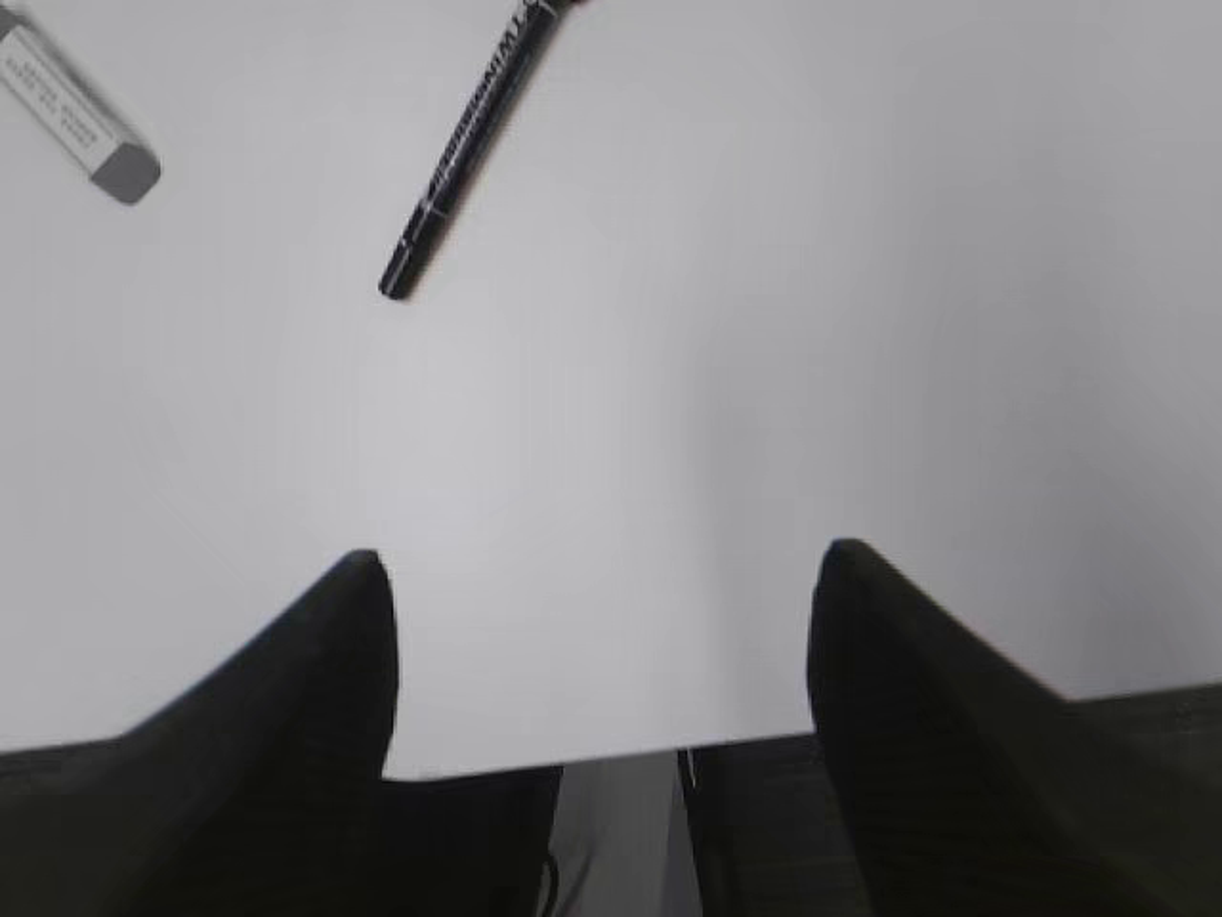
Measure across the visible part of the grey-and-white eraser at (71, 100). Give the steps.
Physical span ≈ 1.7 cm
Opposite edges: (43, 127), (88, 86)
Span in pixels = √((88 - 43)² + (127 - 86)²) = 61 px
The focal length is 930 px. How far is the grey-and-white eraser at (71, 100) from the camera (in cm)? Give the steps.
Depth = focal length × physical span / span in pixels = 930 × 1.7 / 61 = 25.9 cm
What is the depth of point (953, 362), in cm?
26.4
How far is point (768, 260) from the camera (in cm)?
26.5
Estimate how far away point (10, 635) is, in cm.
28.6
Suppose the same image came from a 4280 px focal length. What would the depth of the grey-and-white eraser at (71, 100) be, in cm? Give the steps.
Depth = focal length × physical span / span in pixels = 4280 × 1.7 / 61 = 119.3 cm
